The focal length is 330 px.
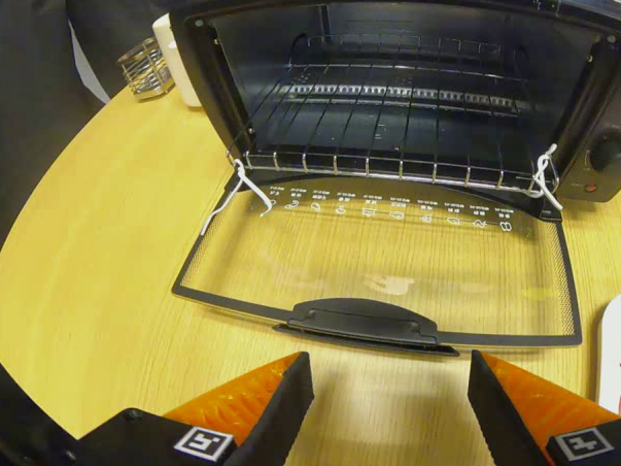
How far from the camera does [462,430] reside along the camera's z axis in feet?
0.494

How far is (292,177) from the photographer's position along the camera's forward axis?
0.260m

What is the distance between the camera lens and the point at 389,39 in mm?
312

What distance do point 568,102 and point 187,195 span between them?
0.337 m

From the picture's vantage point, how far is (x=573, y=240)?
20.7cm

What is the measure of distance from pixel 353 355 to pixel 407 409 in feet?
0.176

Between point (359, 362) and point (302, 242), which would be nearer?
point (359, 362)

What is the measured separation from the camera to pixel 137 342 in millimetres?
239

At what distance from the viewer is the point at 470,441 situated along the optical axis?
0.144 meters

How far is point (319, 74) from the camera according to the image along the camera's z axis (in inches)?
12.67

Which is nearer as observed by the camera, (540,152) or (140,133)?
(540,152)

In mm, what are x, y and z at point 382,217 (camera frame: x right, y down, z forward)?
(56, -14, 257)

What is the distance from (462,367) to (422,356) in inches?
1.08

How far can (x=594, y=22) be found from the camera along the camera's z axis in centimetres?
8.3

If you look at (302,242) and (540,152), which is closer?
(540,152)

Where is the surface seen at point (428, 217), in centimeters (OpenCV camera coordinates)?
(9.2, -1.4, 24.7)

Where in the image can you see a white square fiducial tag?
[203,442]

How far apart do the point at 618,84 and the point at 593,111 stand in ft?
0.099
